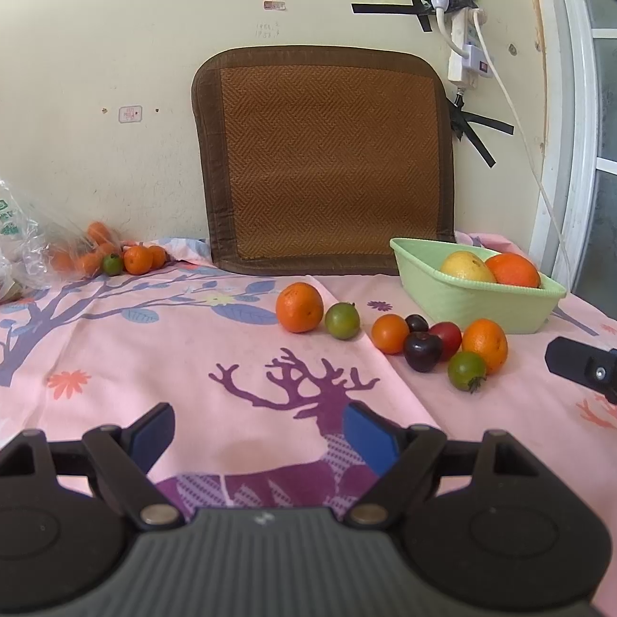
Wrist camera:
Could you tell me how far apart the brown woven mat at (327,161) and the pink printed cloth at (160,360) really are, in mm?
It's about 372 millimetres.

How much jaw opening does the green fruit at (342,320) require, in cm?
It's about 3 centimetres across.

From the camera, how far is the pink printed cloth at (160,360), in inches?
The camera is 10 inches from the pink printed cloth at (160,360).

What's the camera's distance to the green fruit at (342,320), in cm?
About 27 centimetres from the camera.

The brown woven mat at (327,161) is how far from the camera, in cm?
Maybe 46 centimetres.

